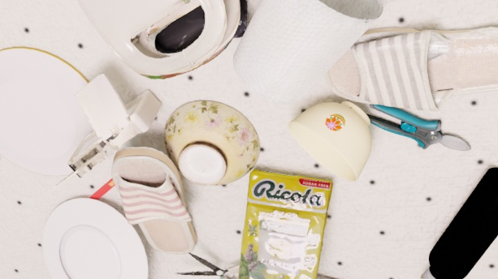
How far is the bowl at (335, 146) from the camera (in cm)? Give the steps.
Edge pixels: (290, 131), (371, 131)
Physical size across the line of sight ≈ 10.9 cm
Apparent size = 371 - 290 = 81 px
Focal length ≈ 750 px
Depth = focal length · physical size / apparent size = 750 · 10.9 / 81 = 100.9 cm
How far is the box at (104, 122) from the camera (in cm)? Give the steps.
Edge pixels: (99, 74), (62, 183)
Physical size across the line of sight ≈ 16.0 cm
Apparent size = √((99 - 62)² + (183 - 74)²) = 115 px
Depth = focal length · physical size / apparent size = 750 · 16.0 / 115 = 104.3 cm
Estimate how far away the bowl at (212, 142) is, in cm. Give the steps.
Edge pixels: (164, 141), (259, 141)
Physical size across the line of sight ≈ 13.8 cm
Apparent size = 259 - 164 = 95 px
Depth = focal length · physical size / apparent size = 750 · 13.8 / 95 = 108.9 cm
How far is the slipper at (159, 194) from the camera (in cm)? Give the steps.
Edge pixels: (138, 147), (171, 253)
Physical size across the line of sight ≈ 16.9 cm
Apparent size = √((171 - 138)² + (253 - 147)²) = 111 px
Depth = focal length · physical size / apparent size = 750 · 16.9 / 111 = 114.2 cm
